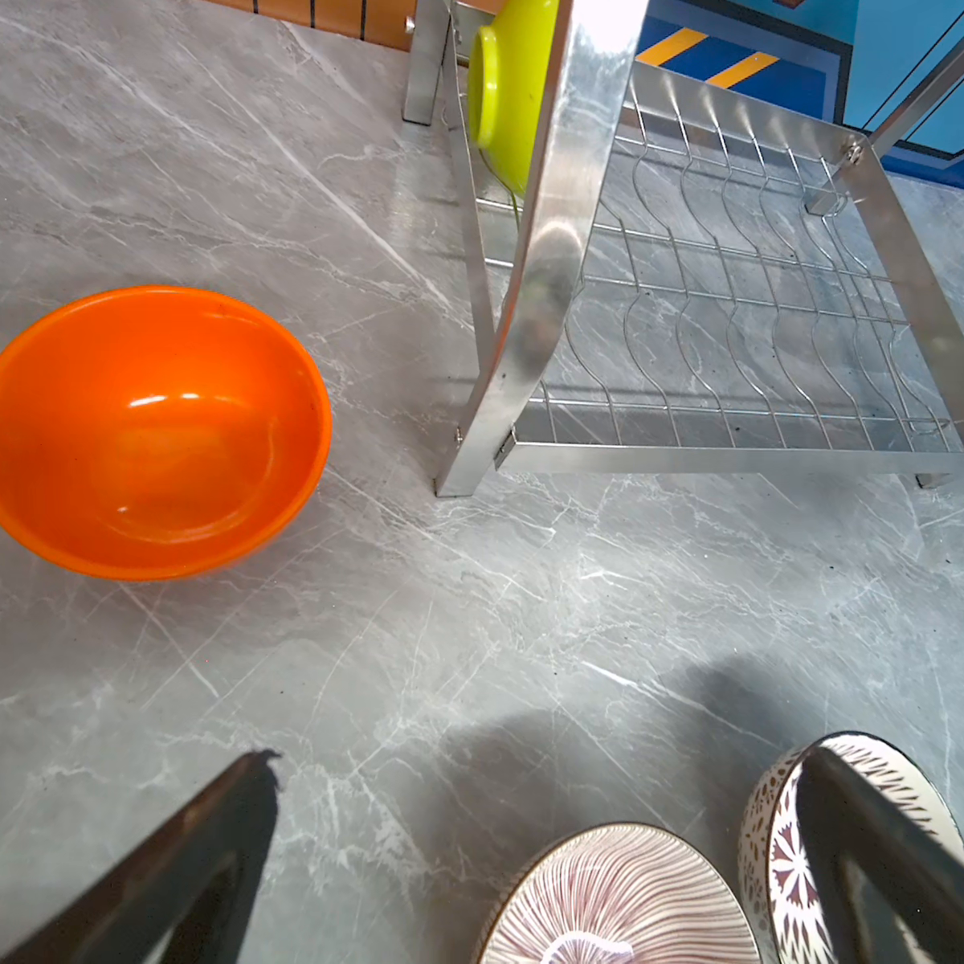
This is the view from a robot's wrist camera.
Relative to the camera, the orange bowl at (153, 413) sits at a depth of 224 mm.
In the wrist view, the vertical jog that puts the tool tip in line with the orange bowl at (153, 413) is 8 mm up.
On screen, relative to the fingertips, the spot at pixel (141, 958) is lower.
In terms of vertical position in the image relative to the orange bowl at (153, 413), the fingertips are further down.
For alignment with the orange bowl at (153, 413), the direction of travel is left.
